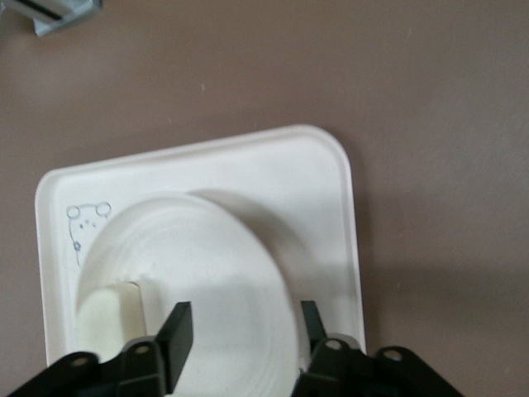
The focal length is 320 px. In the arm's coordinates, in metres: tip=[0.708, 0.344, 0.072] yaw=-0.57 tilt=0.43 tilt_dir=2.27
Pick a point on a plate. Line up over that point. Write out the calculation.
Plate: pixel (207, 265)
Spot straight below the gripper: (290, 283)
Offset right in the picture: about -0.068 m
Offset up in the picture: about 0.010 m
Picture right, in the arm's axes = (cos(yaw), sin(yaw)) = (cos(-0.57), sin(-0.57)) = (0.842, -0.540)
Picture up, in the arm's axes = (-sin(yaw), cos(yaw)) = (0.540, 0.842)
Move = offset right * picture right + offset up * picture up = -0.068 * (0.842, -0.540) + 0.010 * (0.540, 0.842) = (-0.052, 0.045) m
Target = tip + move = (0.708, 0.344) + (-0.052, 0.045) = (0.656, 0.389) m
Length of the move = sqrt((-0.052)^2 + 0.045^2) = 0.069 m
Lined up already (within 0.02 m)? 0.069 >= 0.02, so no
